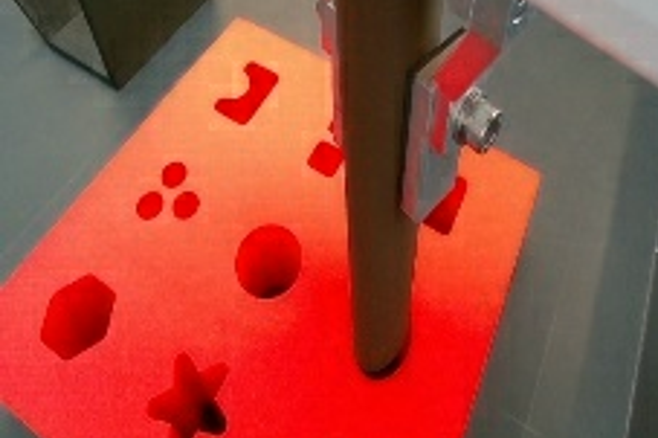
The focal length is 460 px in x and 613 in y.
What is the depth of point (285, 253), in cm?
26.2
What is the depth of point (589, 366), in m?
0.28
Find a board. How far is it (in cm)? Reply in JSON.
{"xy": [117, 219], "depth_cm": 25.0}
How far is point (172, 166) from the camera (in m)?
0.27
